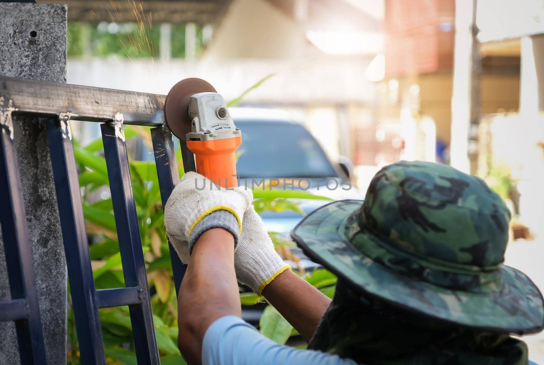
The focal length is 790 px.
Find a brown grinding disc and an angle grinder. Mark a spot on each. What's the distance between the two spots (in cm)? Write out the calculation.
Brown grinding disc: at (182, 105), depth ≈ 121.6 cm
Angle grinder: at (204, 128), depth ≈ 118.0 cm
Gap across the image ≈ 5.4 cm
Depth gap = 121.6 - 118.0 = 3.6 cm
Straight-line distance = √(gap across the image² + depth gap²) = √(5.4² + 3.6²) = 6.5 cm
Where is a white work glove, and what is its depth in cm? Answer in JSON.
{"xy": [202, 211], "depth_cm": 109.0}
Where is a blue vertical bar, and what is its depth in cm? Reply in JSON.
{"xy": [167, 186], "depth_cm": 127.9}
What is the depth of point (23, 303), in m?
1.042
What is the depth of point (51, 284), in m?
1.220
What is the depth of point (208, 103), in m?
1.187
